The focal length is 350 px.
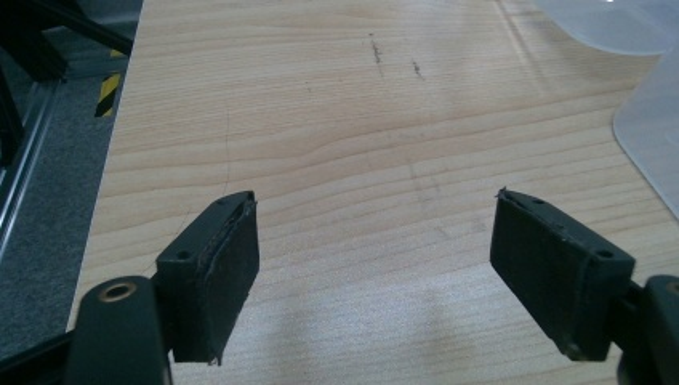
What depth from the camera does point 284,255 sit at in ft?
0.450

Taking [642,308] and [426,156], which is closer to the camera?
[642,308]

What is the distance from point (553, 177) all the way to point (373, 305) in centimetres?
10.0

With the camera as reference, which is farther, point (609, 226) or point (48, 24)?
point (48, 24)

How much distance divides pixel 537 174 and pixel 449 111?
0.052 meters

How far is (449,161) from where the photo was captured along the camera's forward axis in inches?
6.33

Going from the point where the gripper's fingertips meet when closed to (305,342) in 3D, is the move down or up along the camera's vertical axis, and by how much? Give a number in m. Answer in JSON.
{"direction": "down", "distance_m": 0.045}

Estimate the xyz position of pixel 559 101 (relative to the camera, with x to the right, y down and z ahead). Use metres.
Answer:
(0.116, -0.047, 0.180)

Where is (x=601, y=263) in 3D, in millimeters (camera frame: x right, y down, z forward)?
(50, 14, 65)

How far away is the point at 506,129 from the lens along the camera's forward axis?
0.559ft

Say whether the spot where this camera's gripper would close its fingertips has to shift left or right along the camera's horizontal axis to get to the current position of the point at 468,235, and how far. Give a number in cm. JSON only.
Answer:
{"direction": "right", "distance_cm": 4.2}

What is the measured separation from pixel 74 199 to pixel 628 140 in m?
1.223

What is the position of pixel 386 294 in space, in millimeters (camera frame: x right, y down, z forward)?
(18, 38, 128)

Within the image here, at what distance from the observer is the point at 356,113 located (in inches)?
7.03

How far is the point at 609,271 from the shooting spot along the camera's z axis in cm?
6.5

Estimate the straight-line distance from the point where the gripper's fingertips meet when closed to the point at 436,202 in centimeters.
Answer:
4.8

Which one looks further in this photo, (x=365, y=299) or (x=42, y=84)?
(x=42, y=84)

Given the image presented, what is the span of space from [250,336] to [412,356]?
56 mm

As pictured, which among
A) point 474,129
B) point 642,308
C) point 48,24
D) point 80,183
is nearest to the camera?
point 642,308

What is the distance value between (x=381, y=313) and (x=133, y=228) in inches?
4.25

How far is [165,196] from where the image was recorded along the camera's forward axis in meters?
0.154

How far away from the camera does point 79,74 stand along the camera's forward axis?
1.290 metres

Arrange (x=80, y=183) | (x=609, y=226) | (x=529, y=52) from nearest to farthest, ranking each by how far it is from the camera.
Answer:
(x=609, y=226) < (x=529, y=52) < (x=80, y=183)

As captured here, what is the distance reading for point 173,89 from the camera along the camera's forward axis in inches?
7.56

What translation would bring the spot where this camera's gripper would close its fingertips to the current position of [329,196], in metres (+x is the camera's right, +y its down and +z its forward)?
(-0.015, -0.005, 0.039)

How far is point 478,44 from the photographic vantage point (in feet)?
0.680

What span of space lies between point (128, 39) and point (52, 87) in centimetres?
33.9
